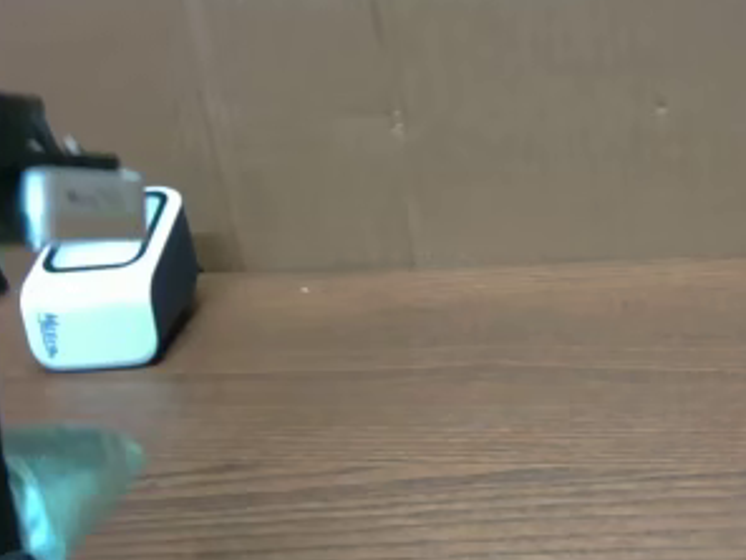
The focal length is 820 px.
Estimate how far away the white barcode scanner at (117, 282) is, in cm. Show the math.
Real size ≈ 11.8 cm
Edges: (22, 307), (195, 263)
Size in pixels = √((195 - 22)² + (307 - 263)²) = 179 px
Distance = focal length × real size / size in pixels = 820 × 11.8 / 179 = 54.1 cm
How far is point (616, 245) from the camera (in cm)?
62.9
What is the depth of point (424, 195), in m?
0.635
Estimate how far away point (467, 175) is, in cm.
62.3
